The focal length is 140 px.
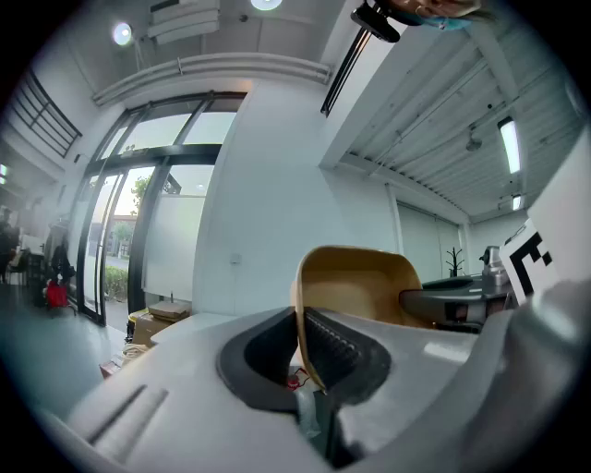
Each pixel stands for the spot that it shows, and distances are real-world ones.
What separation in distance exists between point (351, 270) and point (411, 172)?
101.38 inches

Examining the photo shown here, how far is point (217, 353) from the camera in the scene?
0.043 m

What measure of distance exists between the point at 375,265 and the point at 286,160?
5.284 ft

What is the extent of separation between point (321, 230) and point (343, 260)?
1.261 metres

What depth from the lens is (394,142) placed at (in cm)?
126.5

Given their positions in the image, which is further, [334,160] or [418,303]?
[334,160]

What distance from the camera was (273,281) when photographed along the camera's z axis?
1.178 m

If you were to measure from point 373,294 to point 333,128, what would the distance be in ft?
5.037

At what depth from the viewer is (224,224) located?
1169 mm

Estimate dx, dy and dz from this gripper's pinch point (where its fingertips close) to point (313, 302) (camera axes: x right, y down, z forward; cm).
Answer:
(0.8, 1.2, 2.5)

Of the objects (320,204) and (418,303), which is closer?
(418,303)

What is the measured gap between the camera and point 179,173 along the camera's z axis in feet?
4.881

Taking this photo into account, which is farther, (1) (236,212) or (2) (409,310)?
(1) (236,212)

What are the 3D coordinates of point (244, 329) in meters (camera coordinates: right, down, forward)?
(-0.030, 0.050, 0.066)

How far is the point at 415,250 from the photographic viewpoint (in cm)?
193.3

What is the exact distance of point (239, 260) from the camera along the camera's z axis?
114.4 cm

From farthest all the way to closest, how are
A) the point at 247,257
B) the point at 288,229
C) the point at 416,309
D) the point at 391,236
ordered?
the point at 391,236
the point at 288,229
the point at 247,257
the point at 416,309

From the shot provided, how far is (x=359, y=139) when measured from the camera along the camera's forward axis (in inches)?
53.92

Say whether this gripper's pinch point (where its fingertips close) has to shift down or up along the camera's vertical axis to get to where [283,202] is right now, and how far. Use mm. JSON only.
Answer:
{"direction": "up", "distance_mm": 407}

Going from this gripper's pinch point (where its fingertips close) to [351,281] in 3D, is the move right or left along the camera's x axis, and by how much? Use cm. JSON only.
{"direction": "right", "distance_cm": 5.5}

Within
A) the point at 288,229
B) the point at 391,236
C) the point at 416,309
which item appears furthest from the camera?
the point at 391,236

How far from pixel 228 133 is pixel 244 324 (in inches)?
79.64

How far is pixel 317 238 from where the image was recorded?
1.358 metres

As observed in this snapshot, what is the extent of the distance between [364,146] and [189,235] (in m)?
2.340

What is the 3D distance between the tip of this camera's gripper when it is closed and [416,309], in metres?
0.152

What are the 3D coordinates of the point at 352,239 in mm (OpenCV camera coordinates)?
(593, 13, 1461)

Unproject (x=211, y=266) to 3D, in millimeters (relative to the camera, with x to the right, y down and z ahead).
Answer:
(-737, 241, 1073)
